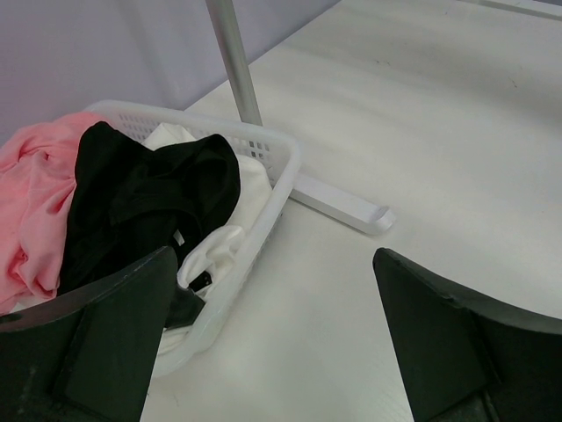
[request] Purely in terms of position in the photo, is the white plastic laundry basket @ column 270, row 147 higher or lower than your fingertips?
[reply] higher
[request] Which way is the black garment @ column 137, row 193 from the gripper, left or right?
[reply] left
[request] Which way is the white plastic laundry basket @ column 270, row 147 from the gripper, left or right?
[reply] left
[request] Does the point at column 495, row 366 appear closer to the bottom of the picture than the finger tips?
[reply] yes
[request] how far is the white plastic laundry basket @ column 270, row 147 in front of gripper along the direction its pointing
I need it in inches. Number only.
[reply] 8.6
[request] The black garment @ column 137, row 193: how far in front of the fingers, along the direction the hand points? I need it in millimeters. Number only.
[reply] 107
